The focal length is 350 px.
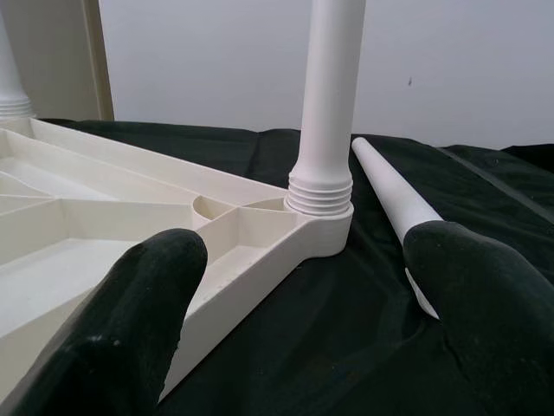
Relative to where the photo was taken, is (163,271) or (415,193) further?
(415,193)

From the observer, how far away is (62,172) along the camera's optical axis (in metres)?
0.36

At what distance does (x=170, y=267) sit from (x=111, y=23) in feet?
2.13

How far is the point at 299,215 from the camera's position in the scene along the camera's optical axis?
0.25 m

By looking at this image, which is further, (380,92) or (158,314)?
(380,92)

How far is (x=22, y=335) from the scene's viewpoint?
13.0 centimetres

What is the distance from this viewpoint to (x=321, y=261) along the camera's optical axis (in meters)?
0.24

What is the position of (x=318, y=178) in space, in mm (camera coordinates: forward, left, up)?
(249, -30, 17)

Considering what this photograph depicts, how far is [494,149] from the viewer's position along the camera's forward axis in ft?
1.92

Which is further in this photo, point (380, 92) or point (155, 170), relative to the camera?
point (380, 92)

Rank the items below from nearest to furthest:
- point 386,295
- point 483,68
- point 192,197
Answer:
point 386,295 → point 192,197 → point 483,68

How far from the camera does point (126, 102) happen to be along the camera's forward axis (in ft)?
2.05

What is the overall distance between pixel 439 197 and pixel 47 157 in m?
0.43

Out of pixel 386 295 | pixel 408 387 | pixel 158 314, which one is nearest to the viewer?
pixel 158 314

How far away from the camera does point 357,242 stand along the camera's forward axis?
0.27 meters

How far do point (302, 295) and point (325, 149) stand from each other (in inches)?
4.05

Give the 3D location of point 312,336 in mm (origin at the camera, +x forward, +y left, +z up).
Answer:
(176, -19, -69)

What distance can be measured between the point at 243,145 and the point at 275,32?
7.88 inches

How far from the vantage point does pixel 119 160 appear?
1.151 feet

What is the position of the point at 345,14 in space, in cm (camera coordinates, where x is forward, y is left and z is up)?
(21.5, -4.4, 11.7)

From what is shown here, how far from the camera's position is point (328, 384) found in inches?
5.96

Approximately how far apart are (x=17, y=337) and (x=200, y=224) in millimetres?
124

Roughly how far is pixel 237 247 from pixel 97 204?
106 mm
